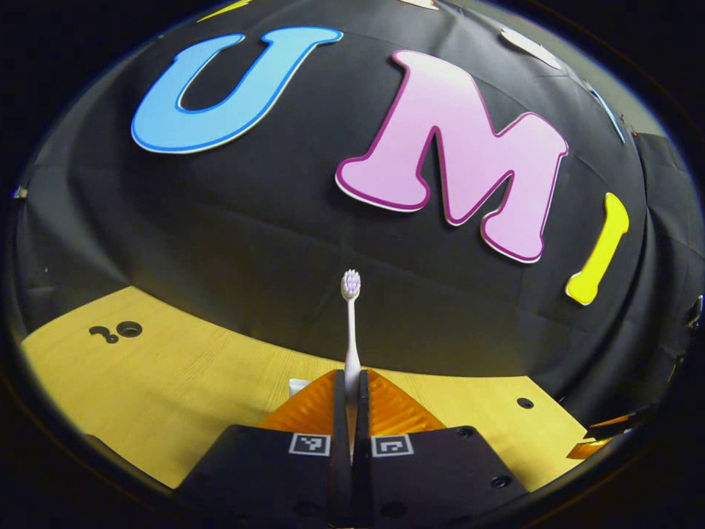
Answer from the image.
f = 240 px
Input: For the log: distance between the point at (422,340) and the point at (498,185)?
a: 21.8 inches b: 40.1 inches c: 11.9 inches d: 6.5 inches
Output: c
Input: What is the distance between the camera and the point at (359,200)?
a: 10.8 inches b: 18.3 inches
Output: a
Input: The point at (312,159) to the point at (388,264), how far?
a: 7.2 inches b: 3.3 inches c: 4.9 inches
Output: a
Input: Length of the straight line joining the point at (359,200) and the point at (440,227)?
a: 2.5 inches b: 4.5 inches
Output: b
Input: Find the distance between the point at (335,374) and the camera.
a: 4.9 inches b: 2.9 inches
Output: a
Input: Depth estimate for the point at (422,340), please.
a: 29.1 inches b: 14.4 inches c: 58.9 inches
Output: b
